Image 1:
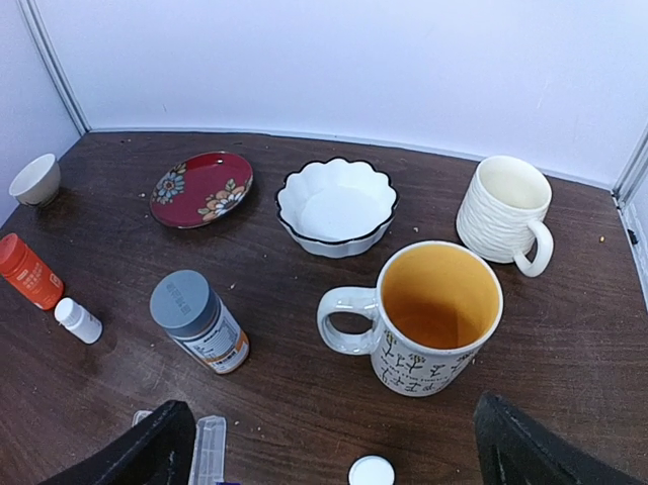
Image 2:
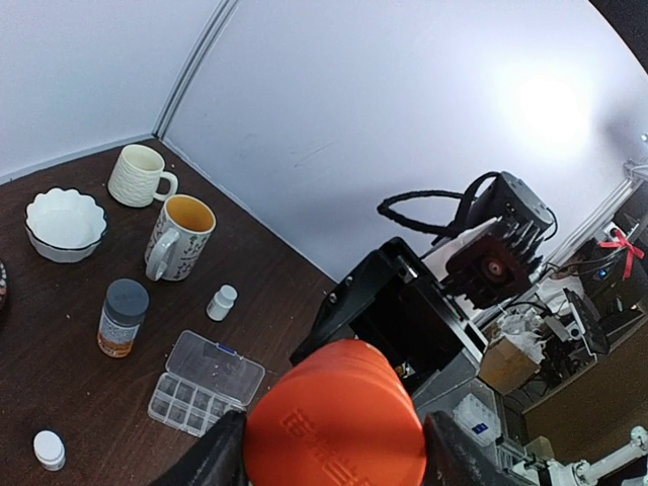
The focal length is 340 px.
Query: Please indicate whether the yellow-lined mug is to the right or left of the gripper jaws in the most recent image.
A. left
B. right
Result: A.
